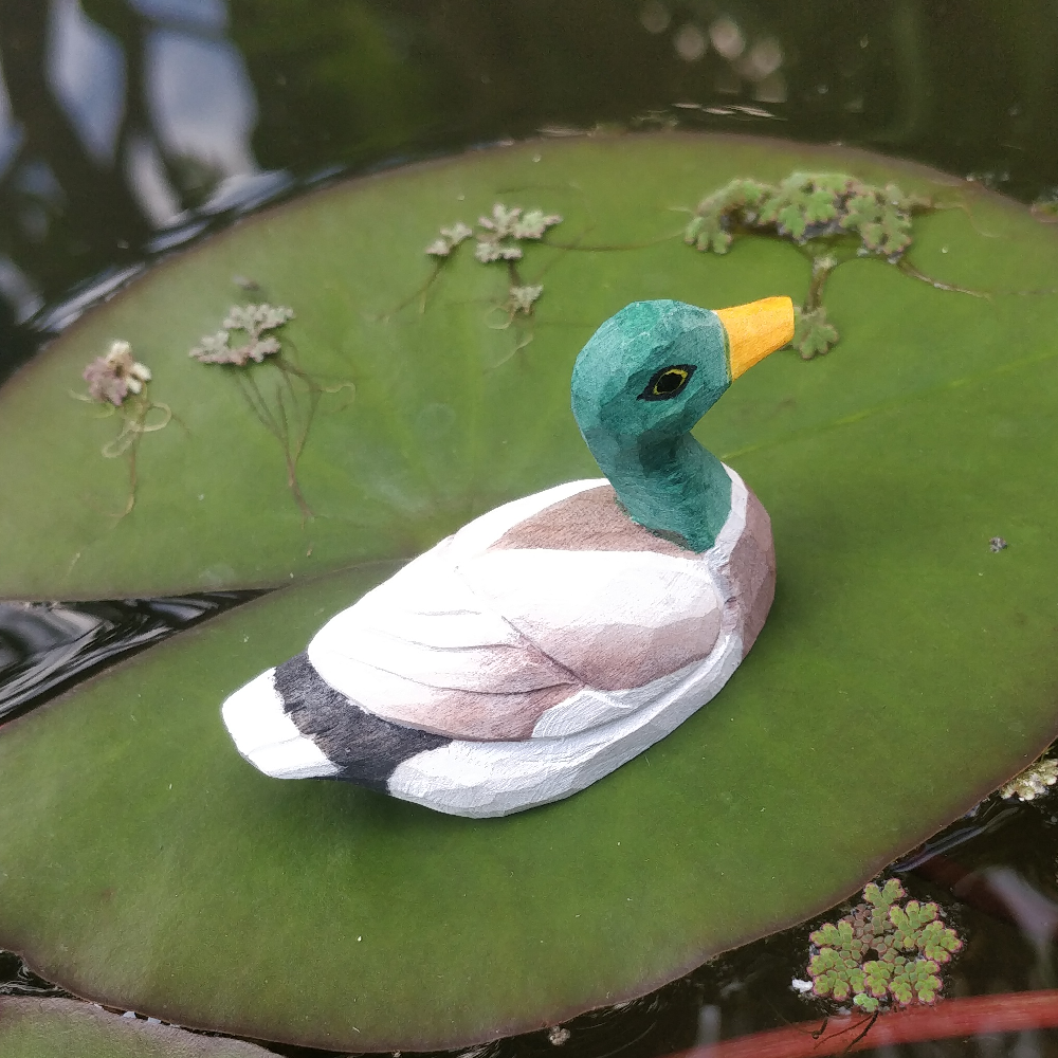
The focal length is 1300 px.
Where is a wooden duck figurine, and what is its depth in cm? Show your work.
Position in the image: (549, 602)
Edges: (350, 780), (790, 335)
Span in the image = √((790 - 350)² + (780 - 335)²) = 626 px
Actual span ≈ 7.3 cm
Distance = focal length · actual span / span in the image = 1300 · 7.3 / 626 = 15.2 cm
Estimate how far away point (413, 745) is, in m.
0.151
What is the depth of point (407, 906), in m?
0.157
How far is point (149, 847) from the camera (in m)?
0.163
